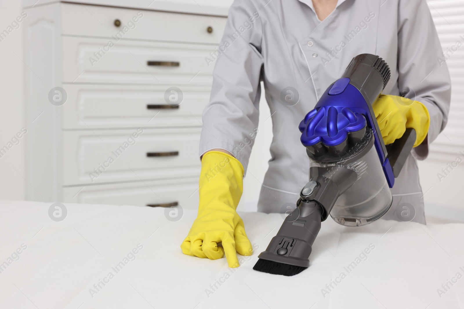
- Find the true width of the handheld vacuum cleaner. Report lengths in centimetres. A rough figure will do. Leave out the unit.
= 17
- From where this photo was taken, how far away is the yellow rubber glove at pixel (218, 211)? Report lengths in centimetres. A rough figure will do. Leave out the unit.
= 104
